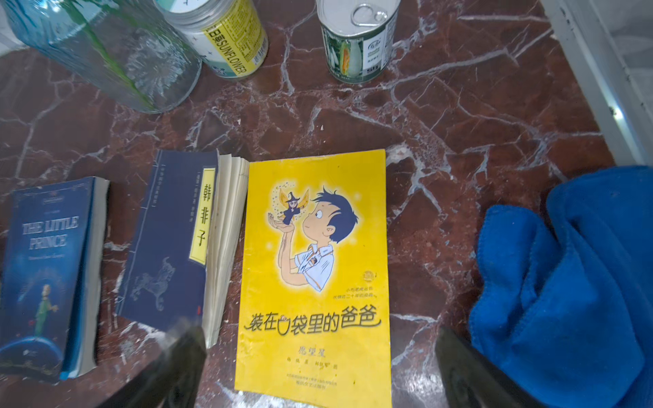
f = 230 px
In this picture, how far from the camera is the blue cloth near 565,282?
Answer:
about 176mm
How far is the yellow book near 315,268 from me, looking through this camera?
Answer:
about 222mm
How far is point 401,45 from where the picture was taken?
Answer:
about 258mm
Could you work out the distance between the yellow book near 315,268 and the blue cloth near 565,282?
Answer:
about 199mm
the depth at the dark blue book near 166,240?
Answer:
about 264mm
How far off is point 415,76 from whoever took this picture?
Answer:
about 250mm
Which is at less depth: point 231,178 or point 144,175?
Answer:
point 231,178
